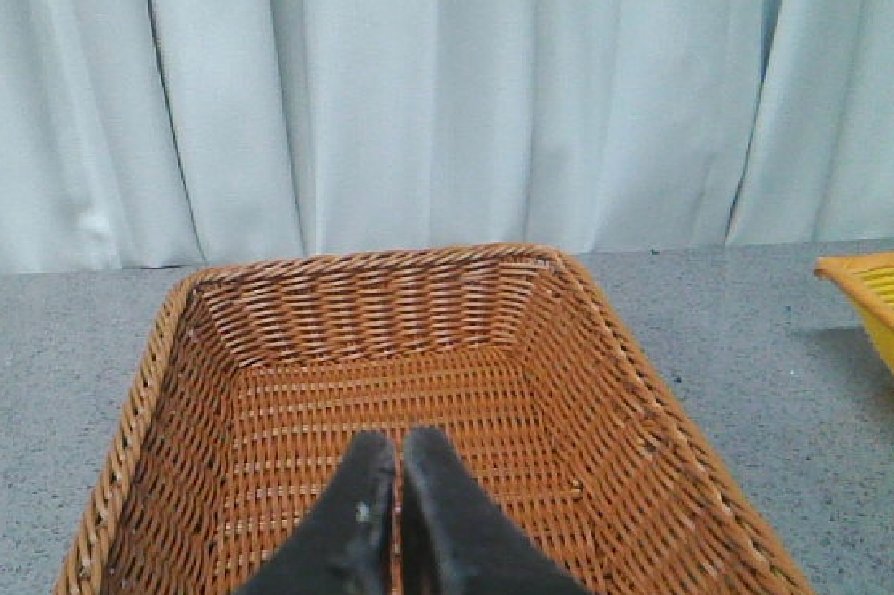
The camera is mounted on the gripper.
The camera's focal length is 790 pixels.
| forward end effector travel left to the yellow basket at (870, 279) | 13.3 inches |
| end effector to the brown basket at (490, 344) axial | 13.8 inches |
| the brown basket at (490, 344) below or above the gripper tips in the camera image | above |
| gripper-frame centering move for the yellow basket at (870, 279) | right by 11.1 inches / down by 3.1 inches |
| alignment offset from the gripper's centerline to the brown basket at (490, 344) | right by 2.6 inches / down by 4.9 inches |
